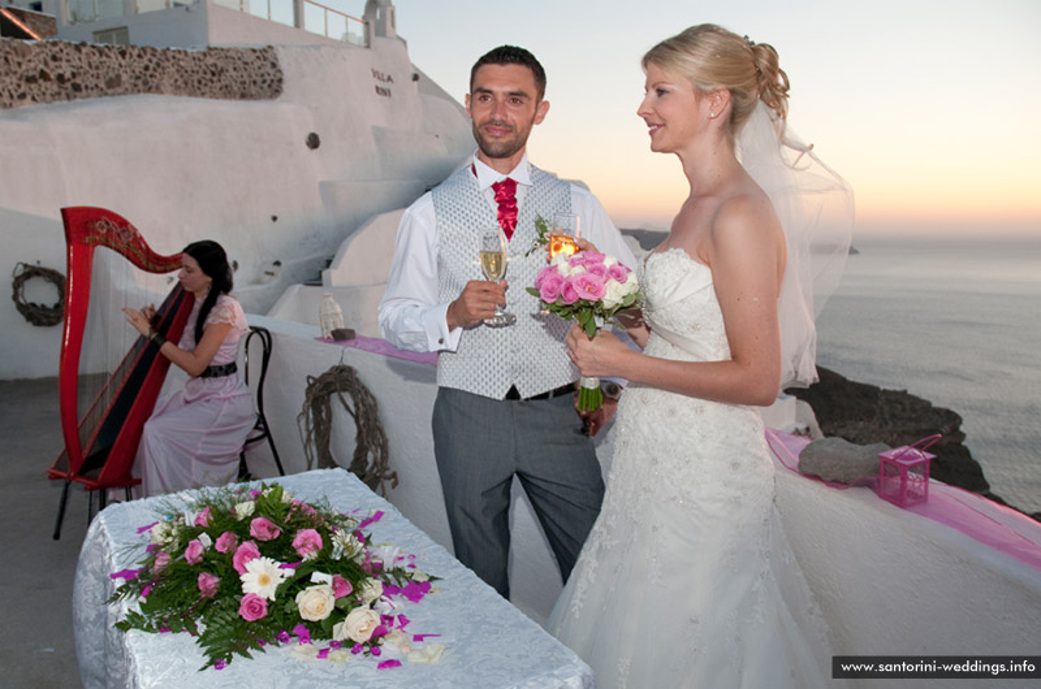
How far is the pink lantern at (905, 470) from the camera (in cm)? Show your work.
Endpoints: (941, 434), (880, 497)
True span: about 22.9 cm
Span in pixels = sqrt((941 - 880)^2 + (497 - 434)^2) = 88 px
Focal length: about 760 px
Depth = focal length * true span / span in pixels = 760 * 22.9 / 88 = 197.8 cm
